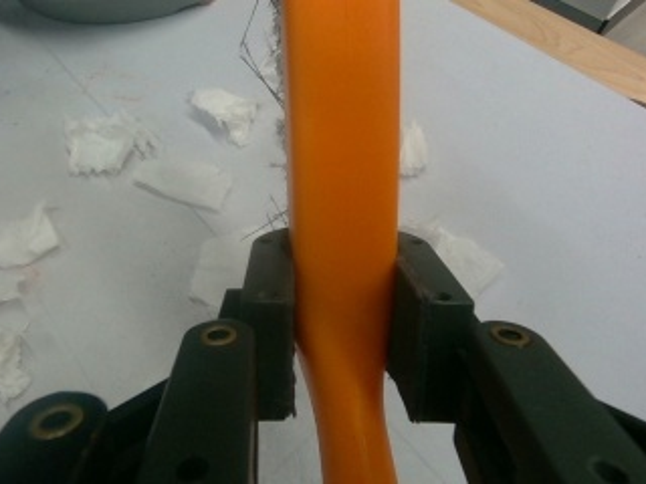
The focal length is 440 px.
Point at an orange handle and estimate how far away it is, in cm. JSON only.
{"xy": [342, 33], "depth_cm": 7.8}
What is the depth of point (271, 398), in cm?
7.9
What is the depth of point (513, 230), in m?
0.252
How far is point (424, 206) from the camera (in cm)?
25.9
